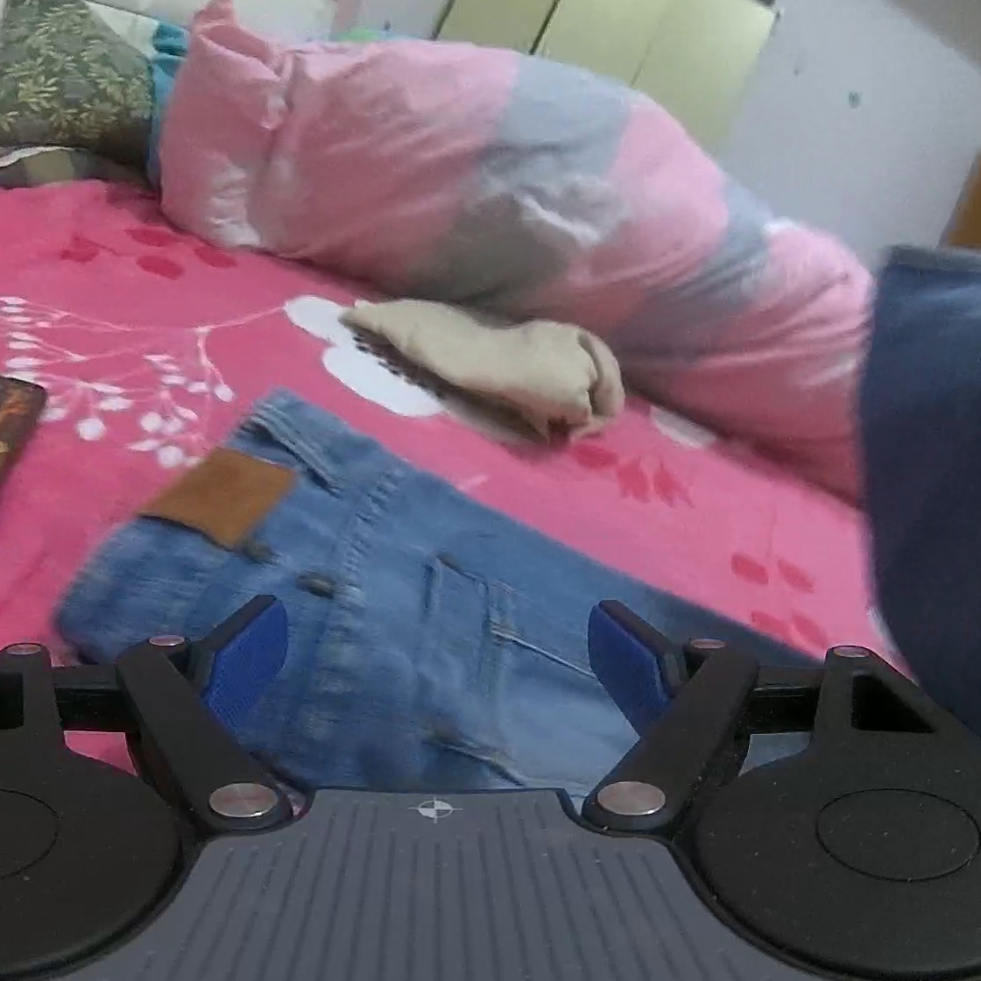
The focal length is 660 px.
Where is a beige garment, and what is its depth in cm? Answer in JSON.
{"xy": [549, 371], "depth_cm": 47.3}
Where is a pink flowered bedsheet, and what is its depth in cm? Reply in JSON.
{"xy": [151, 336], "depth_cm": 38.6}
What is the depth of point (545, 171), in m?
0.569
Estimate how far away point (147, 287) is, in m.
0.449
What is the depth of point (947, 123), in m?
1.779
